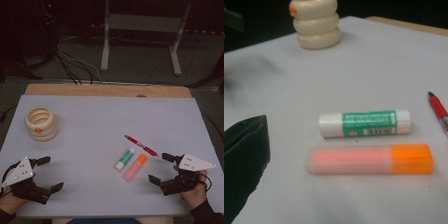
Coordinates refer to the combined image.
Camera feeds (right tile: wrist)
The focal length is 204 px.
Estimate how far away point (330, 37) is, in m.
0.447
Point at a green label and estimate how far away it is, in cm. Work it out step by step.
Pixel: (364, 123)
Edges: (344, 124), (395, 122)
Size in the image = √((395 − 344)² + (124 − 122)²) = 51 px
Real size ≈ 5.4 cm
Distance from the camera = focal length × real size ÷ size in the image = 204 × 5.4 ÷ 51 = 21.6 cm
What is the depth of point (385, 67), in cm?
35.0
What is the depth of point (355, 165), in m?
0.180
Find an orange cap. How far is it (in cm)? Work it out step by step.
Pixel: (412, 158)
Edges: (392, 158), (432, 158)
Size in the image = 432 − 392 = 40 px
Real size ≈ 3.4 cm
Distance from the camera = focal length × real size ÷ size in the image = 204 × 3.4 ÷ 40 = 17.3 cm
